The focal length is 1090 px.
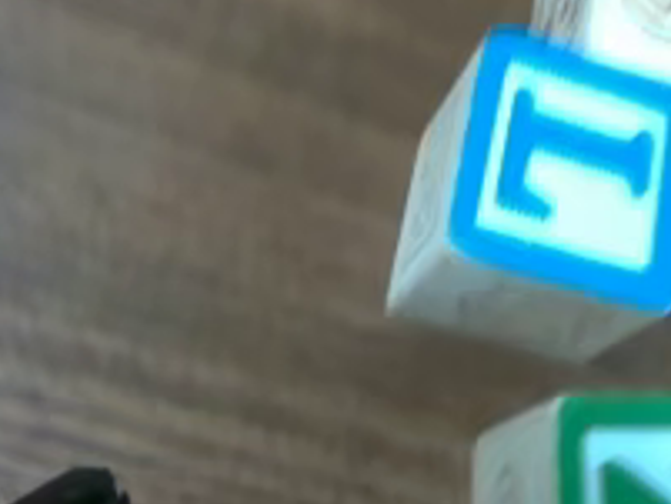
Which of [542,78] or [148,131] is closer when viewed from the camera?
[542,78]

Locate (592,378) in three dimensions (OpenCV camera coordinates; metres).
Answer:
(0.037, 0.019, 0.157)

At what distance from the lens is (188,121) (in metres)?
0.16

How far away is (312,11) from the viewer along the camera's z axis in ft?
0.55

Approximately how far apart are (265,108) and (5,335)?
0.04m

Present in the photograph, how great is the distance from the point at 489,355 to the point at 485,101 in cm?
4.3

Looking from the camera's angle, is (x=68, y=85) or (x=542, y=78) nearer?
(x=542, y=78)

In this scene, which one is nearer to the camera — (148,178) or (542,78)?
(542,78)

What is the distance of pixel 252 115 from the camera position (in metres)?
0.16

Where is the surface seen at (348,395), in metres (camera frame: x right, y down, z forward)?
(0.002, 0.019, 0.150)

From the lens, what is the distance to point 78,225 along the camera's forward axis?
0.15 m

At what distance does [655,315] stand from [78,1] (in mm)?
92

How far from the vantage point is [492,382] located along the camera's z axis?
0.507ft

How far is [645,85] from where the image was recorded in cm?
13.2

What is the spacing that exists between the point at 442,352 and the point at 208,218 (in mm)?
37

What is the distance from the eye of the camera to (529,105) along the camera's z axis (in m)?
0.13

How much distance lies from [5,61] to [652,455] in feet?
0.33

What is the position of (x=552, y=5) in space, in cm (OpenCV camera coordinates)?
(3.2, -3.7, 16.0)

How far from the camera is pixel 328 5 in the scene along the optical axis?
0.554 feet

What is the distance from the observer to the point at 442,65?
0.17 m
